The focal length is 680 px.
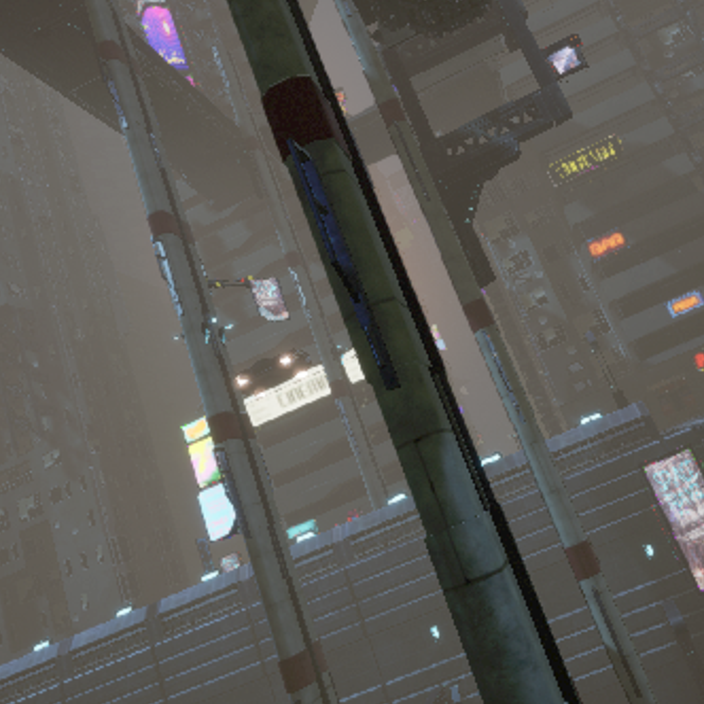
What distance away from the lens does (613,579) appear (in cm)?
3307

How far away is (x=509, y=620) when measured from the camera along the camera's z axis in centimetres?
785

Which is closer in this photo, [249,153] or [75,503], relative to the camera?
[249,153]

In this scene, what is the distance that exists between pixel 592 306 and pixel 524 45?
2491 cm

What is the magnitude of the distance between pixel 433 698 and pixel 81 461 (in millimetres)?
39047

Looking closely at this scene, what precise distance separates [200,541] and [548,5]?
160 feet

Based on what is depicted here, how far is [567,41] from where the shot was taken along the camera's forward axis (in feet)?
85.7

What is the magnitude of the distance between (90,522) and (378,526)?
3202 centimetres

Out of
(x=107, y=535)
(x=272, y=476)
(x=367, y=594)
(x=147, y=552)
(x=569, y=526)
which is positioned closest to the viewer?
(x=569, y=526)

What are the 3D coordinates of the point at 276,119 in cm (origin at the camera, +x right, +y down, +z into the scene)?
(-102, -336, 974)

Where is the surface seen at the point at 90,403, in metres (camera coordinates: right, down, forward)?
(-22.67, 4.30, 64.42)

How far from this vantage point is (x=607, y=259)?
44.2 metres

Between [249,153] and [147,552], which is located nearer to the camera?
[249,153]

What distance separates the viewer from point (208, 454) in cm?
2764

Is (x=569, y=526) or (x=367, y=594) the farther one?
(x=367, y=594)

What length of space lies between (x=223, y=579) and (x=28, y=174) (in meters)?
48.3

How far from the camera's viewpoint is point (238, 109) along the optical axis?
47255 millimetres

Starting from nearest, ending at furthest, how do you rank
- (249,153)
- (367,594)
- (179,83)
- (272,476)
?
(367,594), (179,83), (249,153), (272,476)

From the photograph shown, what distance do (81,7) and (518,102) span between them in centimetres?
2171

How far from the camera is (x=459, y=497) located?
8.26 metres

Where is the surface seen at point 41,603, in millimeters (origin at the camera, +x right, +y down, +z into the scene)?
(-25276, 20650, 62234)

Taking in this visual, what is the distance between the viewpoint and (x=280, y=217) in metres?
45.1

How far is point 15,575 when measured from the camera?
6346cm
